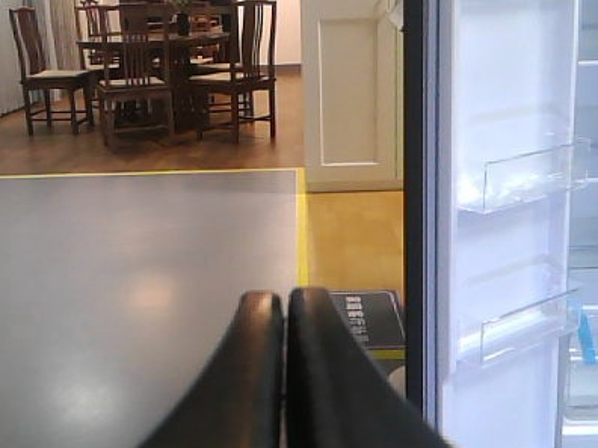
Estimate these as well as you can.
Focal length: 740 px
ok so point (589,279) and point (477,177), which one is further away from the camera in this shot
point (589,279)
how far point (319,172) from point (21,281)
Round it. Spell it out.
one hundred seventy-two centimetres
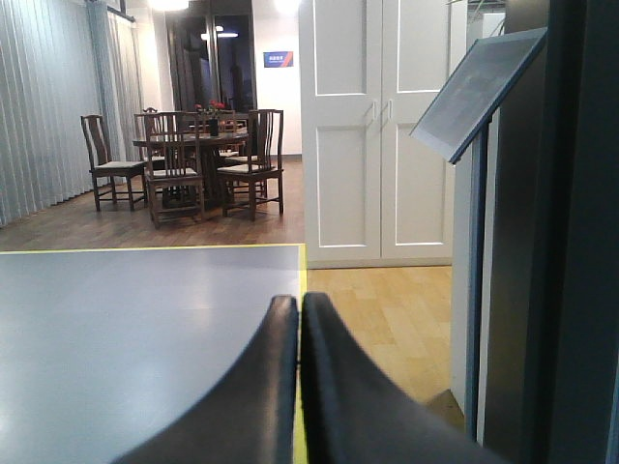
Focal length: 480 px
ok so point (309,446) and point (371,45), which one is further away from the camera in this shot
point (371,45)
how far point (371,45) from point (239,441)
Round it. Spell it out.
three hundred four centimetres
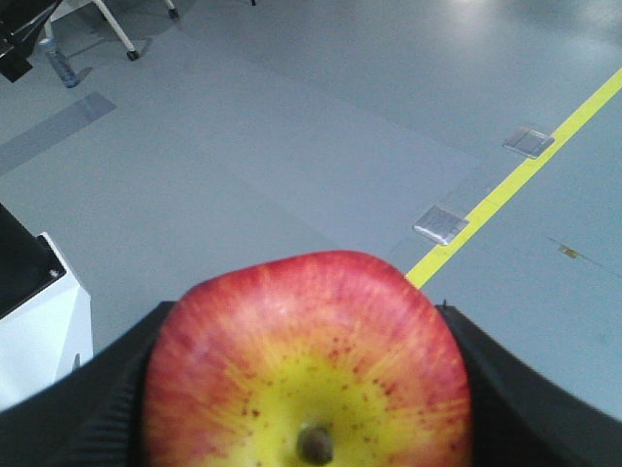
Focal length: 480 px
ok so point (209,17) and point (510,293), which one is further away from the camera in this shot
point (209,17)
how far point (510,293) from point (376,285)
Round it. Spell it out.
one hundred twenty-seven centimetres
